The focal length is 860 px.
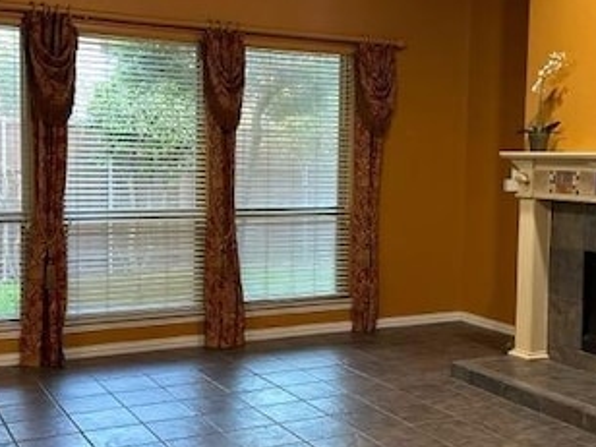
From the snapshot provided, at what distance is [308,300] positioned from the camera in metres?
6.63

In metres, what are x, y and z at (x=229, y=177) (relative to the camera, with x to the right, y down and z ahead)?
(-0.48, -0.33, 6.06)

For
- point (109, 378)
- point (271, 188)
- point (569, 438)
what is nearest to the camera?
point (569, 438)

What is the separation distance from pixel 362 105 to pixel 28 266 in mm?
2689

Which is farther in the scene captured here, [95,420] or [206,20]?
[206,20]

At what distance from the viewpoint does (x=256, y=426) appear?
440 centimetres

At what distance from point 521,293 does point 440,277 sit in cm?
175

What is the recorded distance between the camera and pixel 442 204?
7.07 metres

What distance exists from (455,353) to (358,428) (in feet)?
6.12

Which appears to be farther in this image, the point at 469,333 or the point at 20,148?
the point at 469,333

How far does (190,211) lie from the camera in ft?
20.0

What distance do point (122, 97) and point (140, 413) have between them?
7.30 feet

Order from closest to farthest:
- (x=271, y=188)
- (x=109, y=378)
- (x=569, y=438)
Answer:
(x=569, y=438), (x=109, y=378), (x=271, y=188)

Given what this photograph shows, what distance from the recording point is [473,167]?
23.2 feet

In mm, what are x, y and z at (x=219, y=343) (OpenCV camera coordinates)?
(-552, 844, 6109)

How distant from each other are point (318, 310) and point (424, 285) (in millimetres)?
988

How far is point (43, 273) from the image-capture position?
5.56 metres

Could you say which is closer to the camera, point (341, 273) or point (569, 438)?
point (569, 438)

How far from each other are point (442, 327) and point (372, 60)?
2202mm

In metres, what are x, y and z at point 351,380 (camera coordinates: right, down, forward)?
(0.33, 0.96, 5.30)

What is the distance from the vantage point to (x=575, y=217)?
16.7ft

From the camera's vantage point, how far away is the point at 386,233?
684 centimetres

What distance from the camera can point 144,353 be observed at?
595 cm
